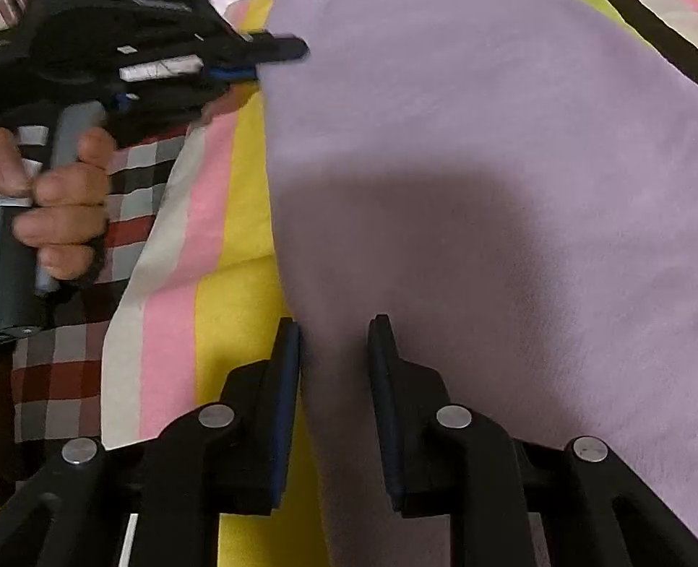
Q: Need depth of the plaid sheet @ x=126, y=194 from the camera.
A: 0.464 m
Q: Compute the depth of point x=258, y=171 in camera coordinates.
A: 0.217 m
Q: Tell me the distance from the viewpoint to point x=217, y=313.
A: 0.154 m
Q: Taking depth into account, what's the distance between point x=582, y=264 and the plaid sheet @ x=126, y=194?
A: 0.480 m
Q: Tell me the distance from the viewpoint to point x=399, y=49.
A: 0.201 m
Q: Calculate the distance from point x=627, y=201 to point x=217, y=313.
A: 0.151 m
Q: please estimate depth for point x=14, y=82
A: 0.134 m
